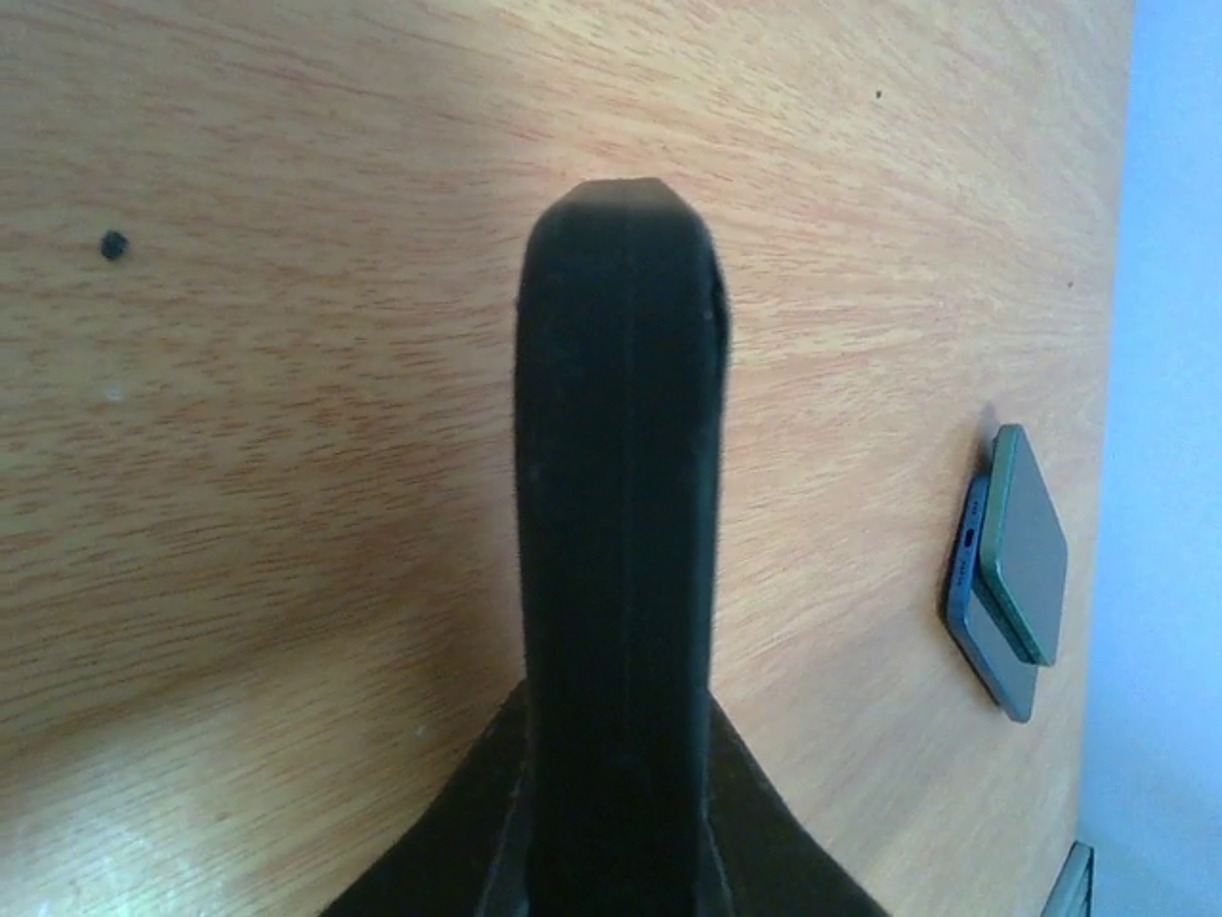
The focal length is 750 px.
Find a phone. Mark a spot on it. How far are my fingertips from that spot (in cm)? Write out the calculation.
Where the fingertips would meet: pixel (609, 717), depth ≈ 9.5 cm
Phone: pixel (1024, 554), depth ≈ 33.3 cm
Forward = object depth − fingertip depth = 33.3 − 9.5 = 23.8 cm
Right of the fingertips ≈ 18.8 cm
Down from the fingertips ≈ 1.2 cm
Straight-line distance = √(forward² + right² + down²) = √(23.8² + 18.8² + 1.2²) = 30.4 cm
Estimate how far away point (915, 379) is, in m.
0.265
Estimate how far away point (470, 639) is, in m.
0.128
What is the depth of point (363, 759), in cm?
11.5
